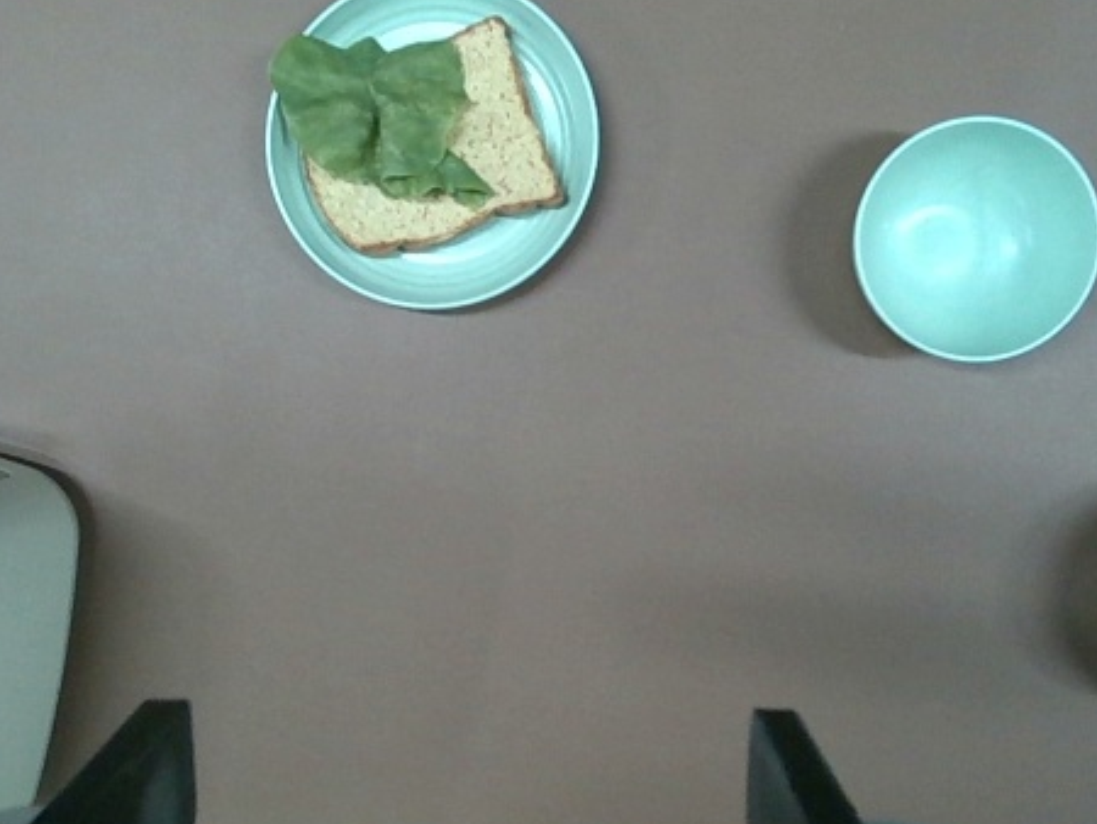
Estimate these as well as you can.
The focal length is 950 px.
1. will need to grip the bowl seen at (976, 223), how wide is it
In cm, please. Tell me briefly.
It's about 13 cm across.
2. If I'm looking through this camera, how far away is the bowl seen at (976, 223)? In cm, please. Tell me briefly.
56 cm or so.
